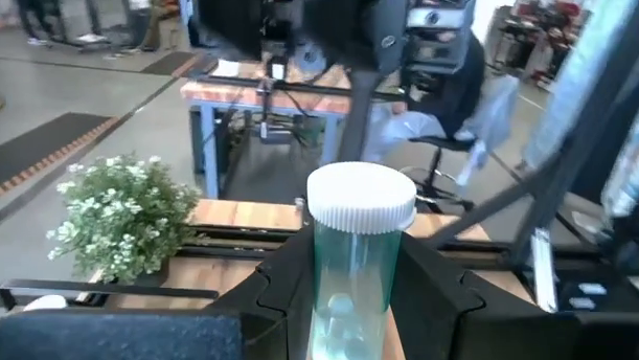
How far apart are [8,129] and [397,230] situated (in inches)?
146.19

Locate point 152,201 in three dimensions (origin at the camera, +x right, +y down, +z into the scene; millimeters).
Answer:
(-221, 28, 448)

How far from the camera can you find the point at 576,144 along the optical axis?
0.52 meters

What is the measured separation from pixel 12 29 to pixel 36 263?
17.972 ft

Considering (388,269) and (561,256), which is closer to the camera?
(388,269)

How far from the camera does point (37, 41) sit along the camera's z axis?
16.117 ft

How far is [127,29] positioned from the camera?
16.295 ft

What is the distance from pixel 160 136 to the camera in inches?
114.54

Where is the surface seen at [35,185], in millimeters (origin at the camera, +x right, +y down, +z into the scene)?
(-1822, 37, 2172)

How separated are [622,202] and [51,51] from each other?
6.07 meters

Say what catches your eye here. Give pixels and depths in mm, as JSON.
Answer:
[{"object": "pale green bottle", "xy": [355, 266], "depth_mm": 90}]

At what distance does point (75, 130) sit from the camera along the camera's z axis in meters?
2.88

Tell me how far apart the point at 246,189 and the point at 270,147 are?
0.65m

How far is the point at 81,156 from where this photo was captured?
2.52 metres

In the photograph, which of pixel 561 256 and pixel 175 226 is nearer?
pixel 175 226

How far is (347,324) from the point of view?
0.10 metres

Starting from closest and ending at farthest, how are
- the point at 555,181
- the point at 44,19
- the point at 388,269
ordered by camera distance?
the point at 388,269, the point at 555,181, the point at 44,19

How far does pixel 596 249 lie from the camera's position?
2.307 ft
